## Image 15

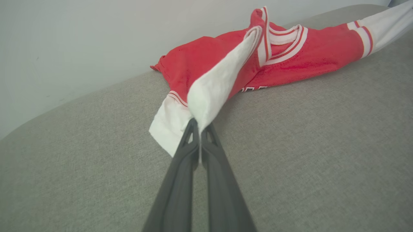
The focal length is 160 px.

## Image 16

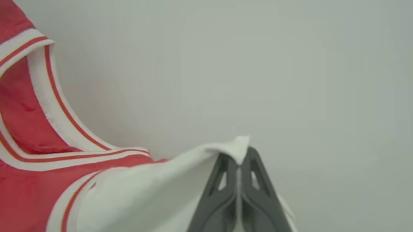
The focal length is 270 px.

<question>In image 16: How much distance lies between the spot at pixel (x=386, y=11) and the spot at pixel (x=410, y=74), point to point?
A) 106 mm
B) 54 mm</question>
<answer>B</answer>
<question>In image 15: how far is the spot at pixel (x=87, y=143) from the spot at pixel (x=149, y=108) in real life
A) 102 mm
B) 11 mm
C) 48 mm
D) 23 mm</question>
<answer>A</answer>
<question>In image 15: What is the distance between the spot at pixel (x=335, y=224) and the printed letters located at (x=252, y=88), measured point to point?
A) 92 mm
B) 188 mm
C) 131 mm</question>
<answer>B</answer>
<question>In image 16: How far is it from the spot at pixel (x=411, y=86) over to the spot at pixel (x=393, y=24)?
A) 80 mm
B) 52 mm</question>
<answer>B</answer>
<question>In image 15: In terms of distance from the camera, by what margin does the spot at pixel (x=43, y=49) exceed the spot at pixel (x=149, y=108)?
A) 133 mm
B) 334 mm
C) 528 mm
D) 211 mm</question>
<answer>A</answer>
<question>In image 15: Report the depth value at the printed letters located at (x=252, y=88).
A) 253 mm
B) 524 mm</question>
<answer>A</answer>
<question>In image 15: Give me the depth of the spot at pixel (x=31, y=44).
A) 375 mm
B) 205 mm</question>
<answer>A</answer>
